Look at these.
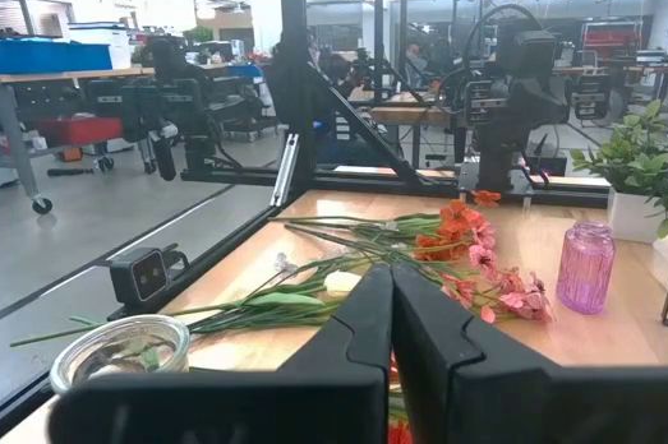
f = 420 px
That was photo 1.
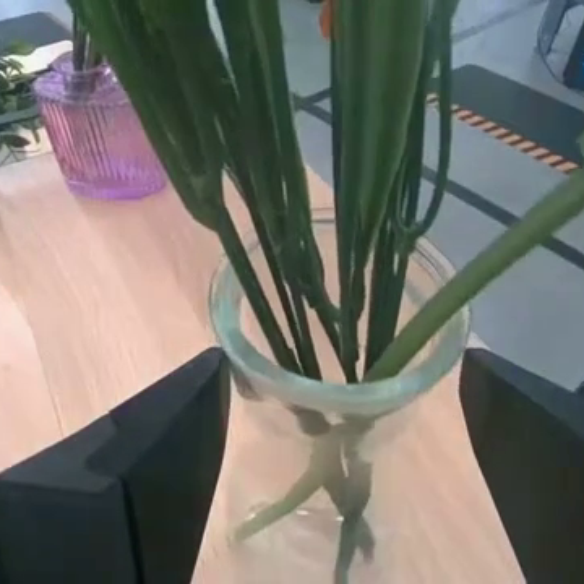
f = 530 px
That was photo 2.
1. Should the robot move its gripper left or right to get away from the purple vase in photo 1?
left
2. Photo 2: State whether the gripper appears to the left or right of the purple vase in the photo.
right
